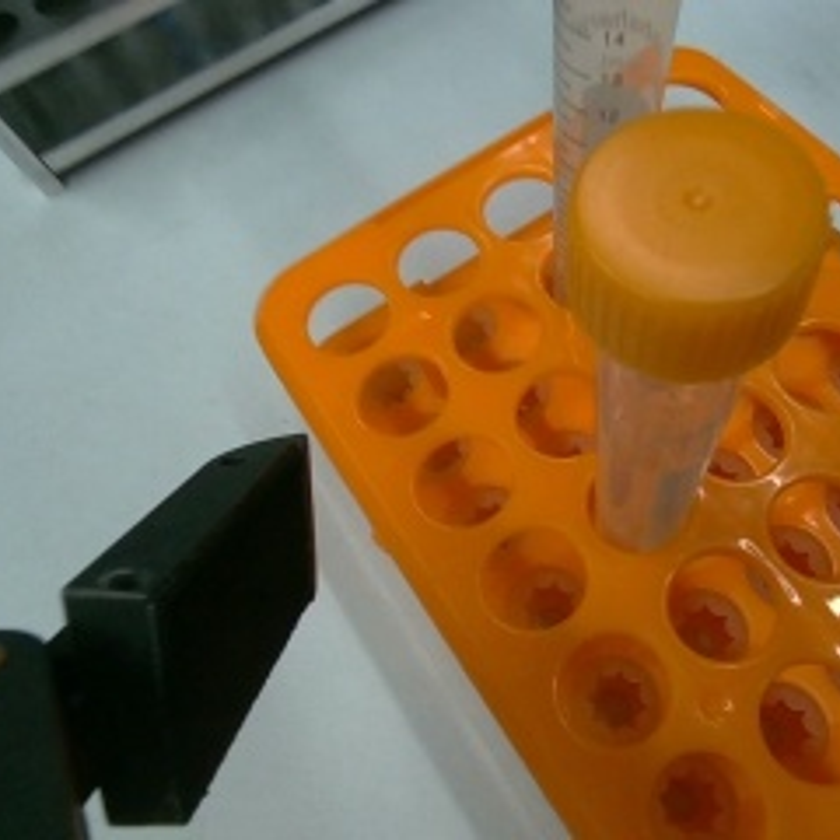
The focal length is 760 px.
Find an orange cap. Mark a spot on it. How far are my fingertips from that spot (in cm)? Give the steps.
Where the fingertips would meet: pixel (584, 464), depth ≈ 11.2 cm
Orange cap: pixel (698, 232), depth ≈ 5.7 cm
Ahead = object depth - fingertip depth = 5.7 - 11.2 = -5.5 cm
Right of the fingertips ≈ 0.4 cm
Down from the fingertips ≈ -2.1 cm
Straight-line distance = sqrt(ahead^2 + right^2 + down^2) = sqrt((-5.5)^2 + 0.4^2 + (-2.1)^2) = 5.9 cm
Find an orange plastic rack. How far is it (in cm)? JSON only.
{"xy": [719, 694], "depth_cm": 12.0}
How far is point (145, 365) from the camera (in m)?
0.21
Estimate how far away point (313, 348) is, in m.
0.15
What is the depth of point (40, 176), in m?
0.24
